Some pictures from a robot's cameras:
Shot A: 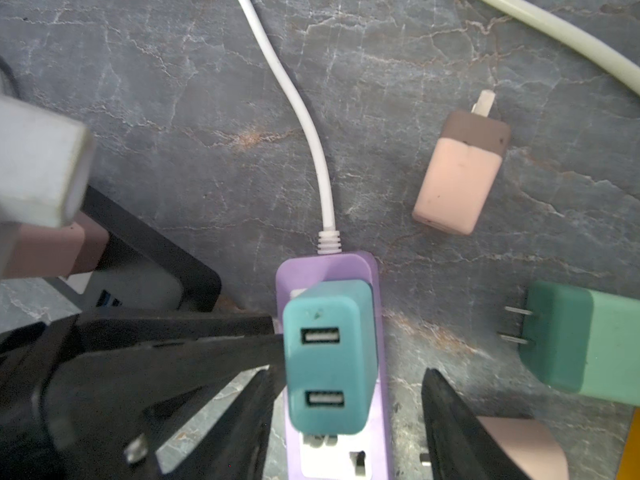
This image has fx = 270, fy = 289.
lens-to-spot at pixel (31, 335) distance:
128 mm
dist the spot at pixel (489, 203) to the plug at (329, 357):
116 mm
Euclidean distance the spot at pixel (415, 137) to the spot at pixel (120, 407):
163 mm
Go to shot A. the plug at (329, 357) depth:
85 mm
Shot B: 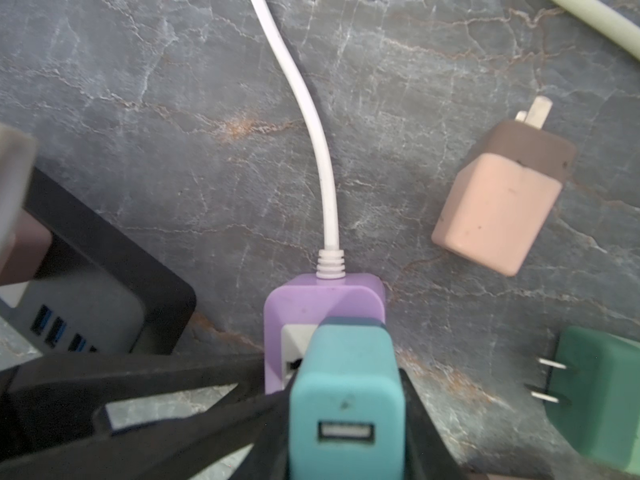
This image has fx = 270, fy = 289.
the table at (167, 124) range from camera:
160 mm
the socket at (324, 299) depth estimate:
107 mm
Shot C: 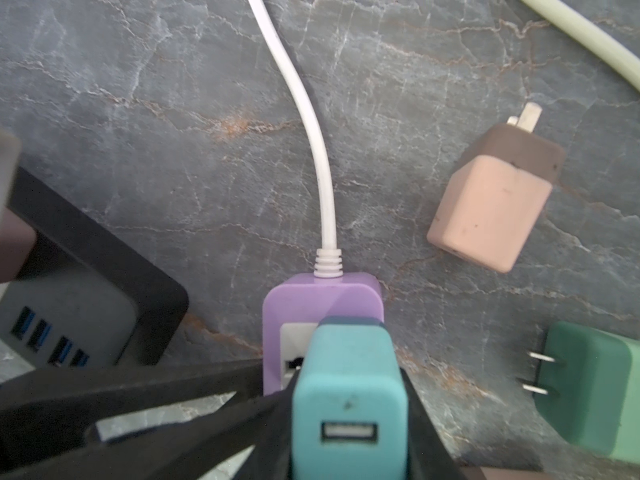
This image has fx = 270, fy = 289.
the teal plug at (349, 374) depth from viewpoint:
63 mm
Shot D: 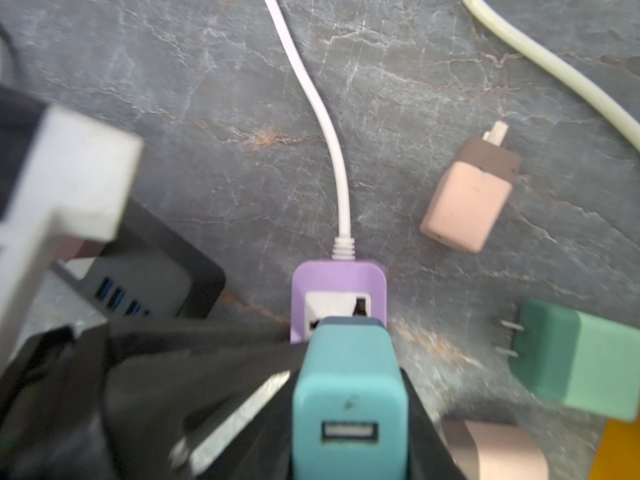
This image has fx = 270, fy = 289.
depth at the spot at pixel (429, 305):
155 mm
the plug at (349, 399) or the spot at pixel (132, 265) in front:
the plug at (349, 399)
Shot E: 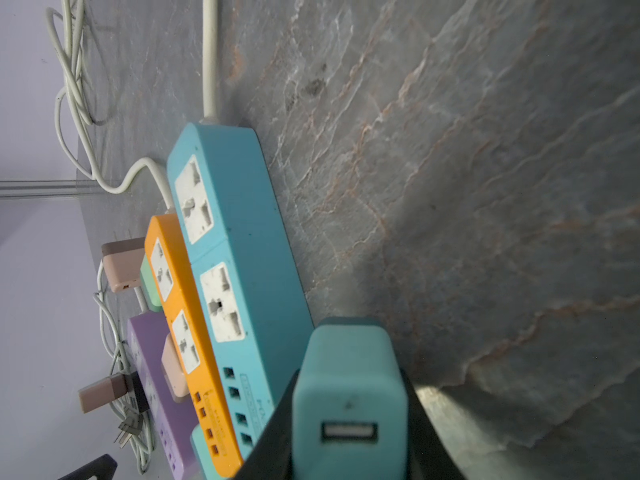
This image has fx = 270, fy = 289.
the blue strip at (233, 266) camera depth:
120 mm
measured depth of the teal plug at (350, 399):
59 mm
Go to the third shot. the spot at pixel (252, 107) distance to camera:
146 mm
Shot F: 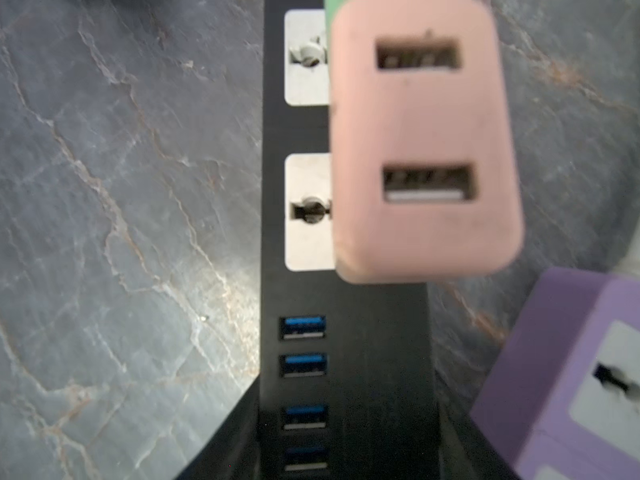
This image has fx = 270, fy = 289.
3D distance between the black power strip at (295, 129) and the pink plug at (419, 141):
59 mm
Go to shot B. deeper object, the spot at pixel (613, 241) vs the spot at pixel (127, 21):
the spot at pixel (127, 21)
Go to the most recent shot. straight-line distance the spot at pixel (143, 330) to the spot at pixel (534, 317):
170 mm
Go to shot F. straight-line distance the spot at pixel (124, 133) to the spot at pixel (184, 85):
36 mm
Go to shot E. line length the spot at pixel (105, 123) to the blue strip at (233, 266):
419 mm
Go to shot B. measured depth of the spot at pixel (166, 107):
160 mm
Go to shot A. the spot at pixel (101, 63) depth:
218 mm
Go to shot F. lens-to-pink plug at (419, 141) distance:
36 mm
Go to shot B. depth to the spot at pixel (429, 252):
126 mm
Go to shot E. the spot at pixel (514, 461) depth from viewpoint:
78 mm
